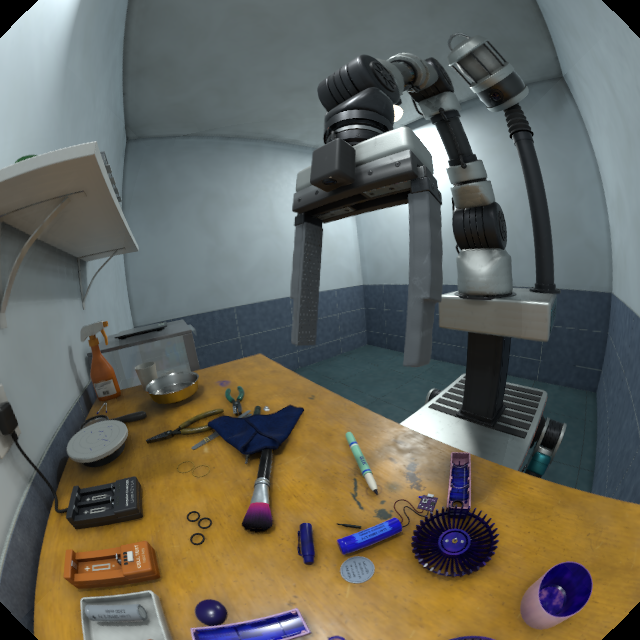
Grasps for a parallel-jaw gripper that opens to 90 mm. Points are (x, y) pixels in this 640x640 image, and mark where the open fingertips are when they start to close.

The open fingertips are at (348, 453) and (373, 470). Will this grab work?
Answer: No

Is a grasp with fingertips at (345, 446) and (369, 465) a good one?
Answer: No

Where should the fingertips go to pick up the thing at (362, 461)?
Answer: [[348, 465], [372, 459]]

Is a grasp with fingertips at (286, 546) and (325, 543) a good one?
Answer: Yes

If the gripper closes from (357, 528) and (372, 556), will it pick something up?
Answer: Yes

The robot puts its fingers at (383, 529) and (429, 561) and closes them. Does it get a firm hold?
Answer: No

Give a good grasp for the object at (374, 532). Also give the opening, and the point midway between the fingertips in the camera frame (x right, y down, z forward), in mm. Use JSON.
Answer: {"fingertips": [[362, 527], [378, 553]], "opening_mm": 39, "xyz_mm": [51, 221, 188]}

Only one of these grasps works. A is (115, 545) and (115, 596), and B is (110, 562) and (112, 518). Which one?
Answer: A

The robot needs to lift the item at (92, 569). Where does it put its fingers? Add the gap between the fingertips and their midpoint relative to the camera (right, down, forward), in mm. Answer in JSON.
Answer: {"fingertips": [[114, 595], [115, 546]], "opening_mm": 72, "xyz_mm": [-217, 264, 110]}

